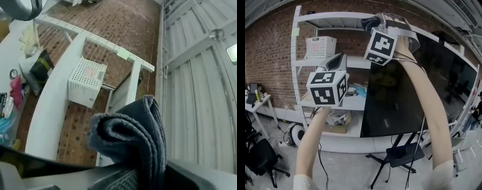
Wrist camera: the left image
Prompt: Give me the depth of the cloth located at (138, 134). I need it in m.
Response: It's roughly 0.085 meters from the lens.

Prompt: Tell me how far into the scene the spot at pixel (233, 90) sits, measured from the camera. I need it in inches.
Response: Close to 27.8 inches.

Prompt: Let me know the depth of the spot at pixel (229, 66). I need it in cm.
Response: It's about 80.8 centimeters away.

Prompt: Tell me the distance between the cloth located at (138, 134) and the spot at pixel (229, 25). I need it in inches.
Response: Just about 75.1 inches.

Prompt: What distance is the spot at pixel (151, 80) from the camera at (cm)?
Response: That's 173.0 centimeters.

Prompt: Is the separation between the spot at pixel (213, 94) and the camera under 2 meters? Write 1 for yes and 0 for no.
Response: 1

